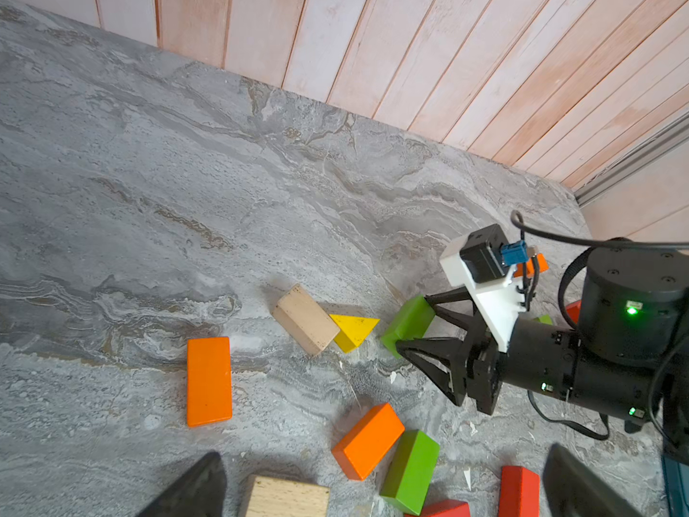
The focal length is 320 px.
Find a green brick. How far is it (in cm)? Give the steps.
Position in the image: (407, 484)
Edges: (391, 463), (431, 478)
Size in pixels = sqrt((431 - 391)**2 + (478 - 463)**2) = 43 px
Real size ~ 3.9 cm
Distance from the camera = focal length * real size / size in pixels = 320 * 3.9 / 43 = 29.0 cm
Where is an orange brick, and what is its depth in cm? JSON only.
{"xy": [368, 442], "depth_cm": 28.0}
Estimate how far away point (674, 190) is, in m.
0.673
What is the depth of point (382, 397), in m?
0.333
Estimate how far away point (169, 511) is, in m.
0.071
